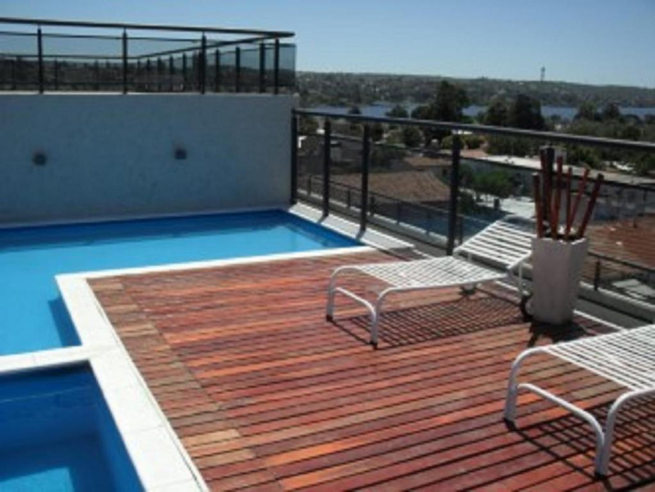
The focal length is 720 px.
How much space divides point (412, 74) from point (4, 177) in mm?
54847

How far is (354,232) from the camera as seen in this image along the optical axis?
25.2 ft

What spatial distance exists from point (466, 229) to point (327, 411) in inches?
113

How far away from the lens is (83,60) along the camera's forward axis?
9.66m

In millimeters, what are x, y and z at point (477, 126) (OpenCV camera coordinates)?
(1143, -911, 5484)

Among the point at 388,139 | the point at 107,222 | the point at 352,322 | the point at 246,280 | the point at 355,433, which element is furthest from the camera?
the point at 107,222

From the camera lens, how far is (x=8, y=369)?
157 inches

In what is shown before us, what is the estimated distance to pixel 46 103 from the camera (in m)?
8.55

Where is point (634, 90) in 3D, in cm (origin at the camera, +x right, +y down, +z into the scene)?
(2183, -1105, 5119)

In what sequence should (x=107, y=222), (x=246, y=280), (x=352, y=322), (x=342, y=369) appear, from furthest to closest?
(x=107, y=222), (x=246, y=280), (x=352, y=322), (x=342, y=369)

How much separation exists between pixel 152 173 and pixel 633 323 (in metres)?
6.47

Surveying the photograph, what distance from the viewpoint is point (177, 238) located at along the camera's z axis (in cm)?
831

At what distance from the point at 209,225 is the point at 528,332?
5.30m

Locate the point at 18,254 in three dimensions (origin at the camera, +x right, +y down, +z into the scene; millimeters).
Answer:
(-3197, 90, 7449)

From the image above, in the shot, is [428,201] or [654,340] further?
[428,201]

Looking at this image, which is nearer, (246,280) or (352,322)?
(352,322)

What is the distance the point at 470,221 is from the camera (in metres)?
5.89

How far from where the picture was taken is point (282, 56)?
966 cm

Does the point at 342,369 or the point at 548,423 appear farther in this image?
the point at 342,369

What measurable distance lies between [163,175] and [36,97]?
5.85 feet

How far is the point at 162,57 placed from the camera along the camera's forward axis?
10398mm

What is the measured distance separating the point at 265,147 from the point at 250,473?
7.22 meters

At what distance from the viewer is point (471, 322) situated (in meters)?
4.81
